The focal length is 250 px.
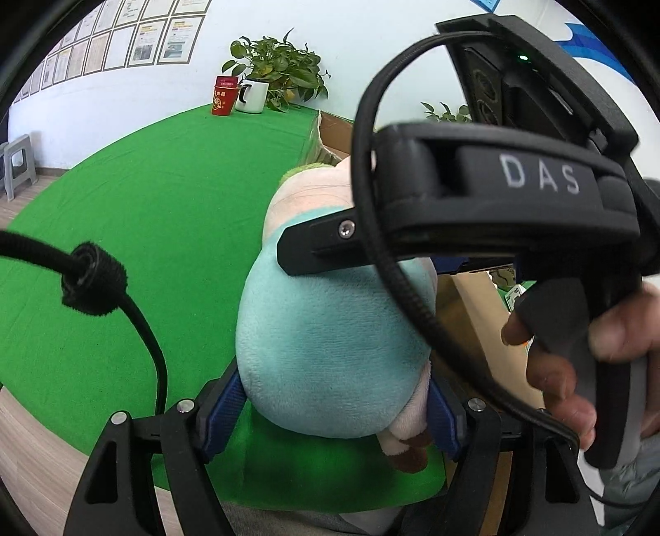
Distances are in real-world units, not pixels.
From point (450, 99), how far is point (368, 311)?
161.5cm

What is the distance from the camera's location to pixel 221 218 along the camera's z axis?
236mm

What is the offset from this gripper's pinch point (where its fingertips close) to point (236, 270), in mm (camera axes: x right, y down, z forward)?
(-77, -48, 71)

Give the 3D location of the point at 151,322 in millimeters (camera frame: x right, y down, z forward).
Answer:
(-123, 25, 143)

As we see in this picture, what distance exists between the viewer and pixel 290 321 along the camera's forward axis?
86 millimetres

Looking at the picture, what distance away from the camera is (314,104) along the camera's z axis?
3.484 feet

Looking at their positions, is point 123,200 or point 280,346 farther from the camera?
point 123,200

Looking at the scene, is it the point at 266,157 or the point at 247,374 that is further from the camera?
the point at 266,157

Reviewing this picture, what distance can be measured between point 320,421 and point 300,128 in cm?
73.3

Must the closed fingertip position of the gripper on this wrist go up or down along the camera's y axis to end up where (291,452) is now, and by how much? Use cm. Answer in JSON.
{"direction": "down", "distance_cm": 6.4}

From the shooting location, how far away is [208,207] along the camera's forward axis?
0.241m

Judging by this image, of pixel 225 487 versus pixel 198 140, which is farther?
pixel 198 140

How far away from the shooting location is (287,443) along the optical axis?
129 millimetres

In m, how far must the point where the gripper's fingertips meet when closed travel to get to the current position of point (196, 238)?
0.162

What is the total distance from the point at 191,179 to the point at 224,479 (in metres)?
0.314

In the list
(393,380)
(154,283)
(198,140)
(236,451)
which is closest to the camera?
(393,380)

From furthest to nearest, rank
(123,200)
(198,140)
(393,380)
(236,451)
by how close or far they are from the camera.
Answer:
(198,140) > (123,200) > (236,451) > (393,380)

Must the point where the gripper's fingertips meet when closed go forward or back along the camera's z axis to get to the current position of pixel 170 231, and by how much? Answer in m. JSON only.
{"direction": "forward", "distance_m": 0.070}

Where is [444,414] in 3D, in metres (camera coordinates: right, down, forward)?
(0.039, 0.044, 0.073)

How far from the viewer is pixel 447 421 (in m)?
0.070

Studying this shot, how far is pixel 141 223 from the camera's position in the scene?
191 mm

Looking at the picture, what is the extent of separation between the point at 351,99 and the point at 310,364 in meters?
1.402

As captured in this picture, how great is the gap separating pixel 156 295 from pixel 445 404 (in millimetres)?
192

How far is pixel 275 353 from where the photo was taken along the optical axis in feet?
0.288

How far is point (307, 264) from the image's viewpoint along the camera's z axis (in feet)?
0.261

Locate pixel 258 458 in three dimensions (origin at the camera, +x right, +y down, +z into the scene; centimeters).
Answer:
(-4.1, 9.8, 11.6)

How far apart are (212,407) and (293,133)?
2.102 feet
